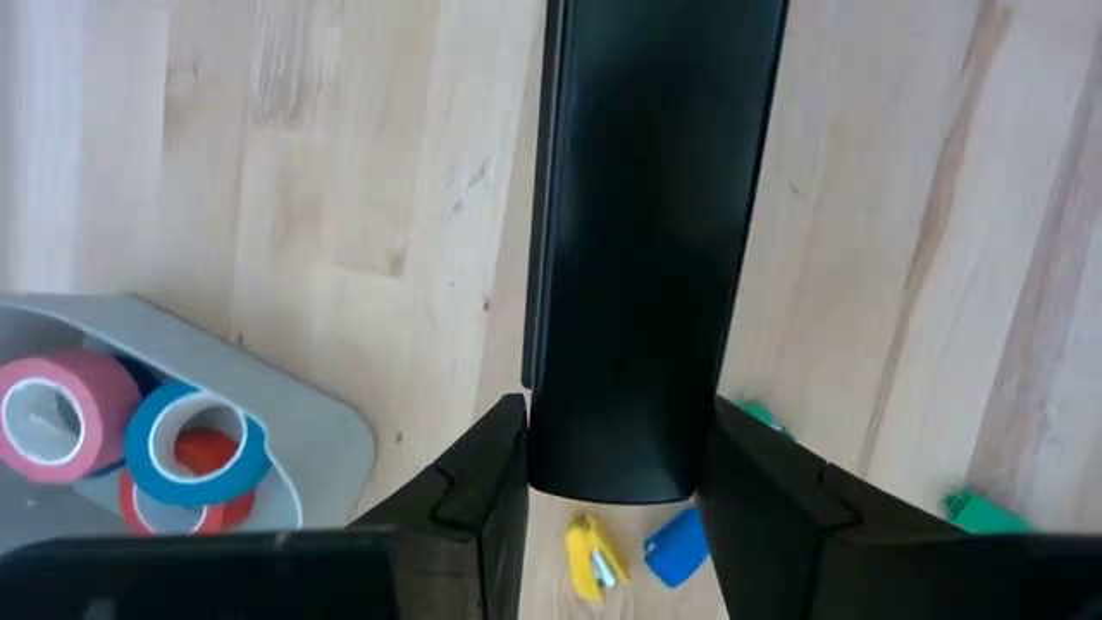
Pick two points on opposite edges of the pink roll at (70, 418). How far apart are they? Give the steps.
Physical span ≈ 6.1 cm
Edges: (70, 350), (70, 481)
Span in pixels = 481 − 350 = 131 px
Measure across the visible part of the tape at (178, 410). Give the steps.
Physical span ≈ 6.3 cm
Edges: (131, 420), (257, 483)
Span in pixels = √((257 − 131)² + (483 − 420)²) = 141 px
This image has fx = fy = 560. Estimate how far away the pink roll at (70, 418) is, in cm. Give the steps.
Depth = focal length × physical span / span in pixels = 560 × 6.1 / 131 = 26.1 cm
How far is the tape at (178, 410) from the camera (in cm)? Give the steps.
Depth = focal length × physical span / span in pixels = 560 × 6.3 / 141 = 25.0 cm
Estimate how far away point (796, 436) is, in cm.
26.3
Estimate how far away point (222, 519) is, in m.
0.279
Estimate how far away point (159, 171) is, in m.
0.291
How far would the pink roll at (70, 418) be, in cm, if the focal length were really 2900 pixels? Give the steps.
Depth = focal length × physical span / span in pixels = 2900 × 6.1 / 131 = 135.0 cm
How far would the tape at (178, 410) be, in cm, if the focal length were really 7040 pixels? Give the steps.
Depth = focal length × physical span / span in pixels = 7040 × 6.3 / 141 = 314.6 cm
